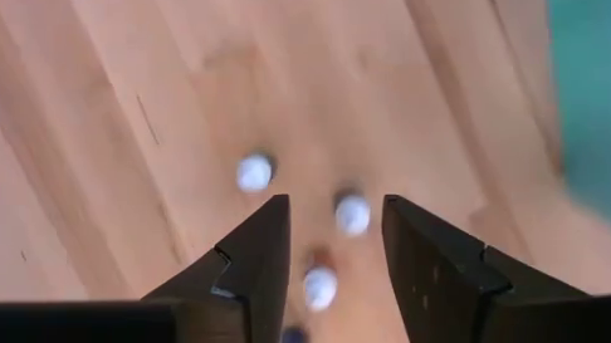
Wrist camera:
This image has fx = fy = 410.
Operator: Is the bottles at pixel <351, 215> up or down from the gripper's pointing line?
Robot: Down
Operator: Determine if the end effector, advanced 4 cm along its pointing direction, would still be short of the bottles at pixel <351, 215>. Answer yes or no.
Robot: Yes
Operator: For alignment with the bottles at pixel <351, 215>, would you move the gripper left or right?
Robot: right
